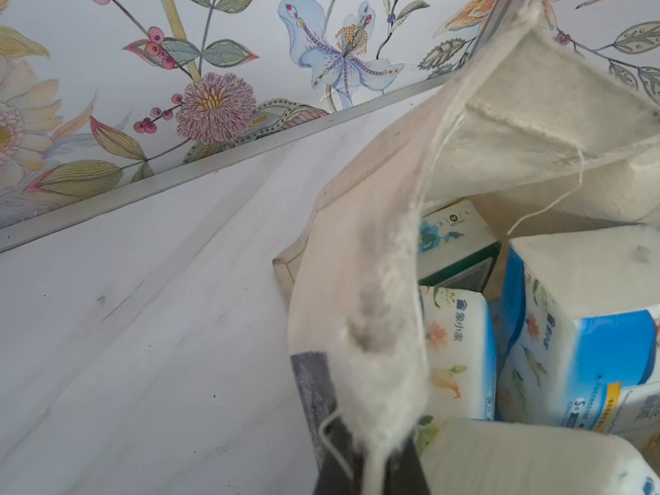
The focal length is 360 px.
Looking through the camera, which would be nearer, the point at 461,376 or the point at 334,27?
the point at 461,376

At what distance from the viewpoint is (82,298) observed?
0.328m

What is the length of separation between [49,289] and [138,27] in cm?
21.4

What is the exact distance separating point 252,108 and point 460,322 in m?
0.347

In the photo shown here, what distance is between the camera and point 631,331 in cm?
15.1

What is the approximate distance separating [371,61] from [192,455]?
0.462 m

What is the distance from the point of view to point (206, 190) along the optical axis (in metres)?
0.393

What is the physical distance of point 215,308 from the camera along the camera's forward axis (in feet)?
1.115

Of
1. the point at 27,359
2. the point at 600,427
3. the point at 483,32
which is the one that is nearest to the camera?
the point at 600,427

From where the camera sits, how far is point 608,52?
1.475 ft

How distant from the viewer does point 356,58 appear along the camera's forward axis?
0.470m

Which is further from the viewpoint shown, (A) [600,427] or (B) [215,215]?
(B) [215,215]

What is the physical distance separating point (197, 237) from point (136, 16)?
7.07 inches

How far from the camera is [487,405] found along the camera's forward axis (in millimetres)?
177

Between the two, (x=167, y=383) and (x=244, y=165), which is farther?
(x=244, y=165)

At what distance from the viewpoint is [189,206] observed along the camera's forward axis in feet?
1.251

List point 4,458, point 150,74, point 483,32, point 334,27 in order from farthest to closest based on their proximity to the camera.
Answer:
point 483,32
point 334,27
point 150,74
point 4,458

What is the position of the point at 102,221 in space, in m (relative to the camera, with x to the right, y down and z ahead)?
(-0.207, -0.024, 0.360)

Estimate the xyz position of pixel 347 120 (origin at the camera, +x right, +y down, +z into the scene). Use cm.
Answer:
(2.5, -16.4, 48.6)

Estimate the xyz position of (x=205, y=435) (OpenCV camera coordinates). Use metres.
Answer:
(-0.092, 0.132, 0.297)

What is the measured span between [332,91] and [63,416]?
1.362 feet

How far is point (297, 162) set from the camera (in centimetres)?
42.7

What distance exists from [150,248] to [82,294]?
6.0 cm
